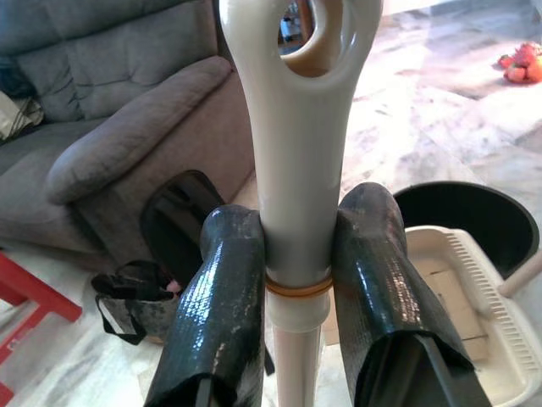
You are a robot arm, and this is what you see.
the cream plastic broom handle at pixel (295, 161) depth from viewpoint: 73 millimetres
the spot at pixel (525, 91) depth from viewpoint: 1382 millimetres
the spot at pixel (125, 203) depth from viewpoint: 838 millimetres
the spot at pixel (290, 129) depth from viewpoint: 69 millimetres
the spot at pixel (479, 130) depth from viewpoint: 1273 millimetres
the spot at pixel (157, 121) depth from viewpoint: 887 millimetres
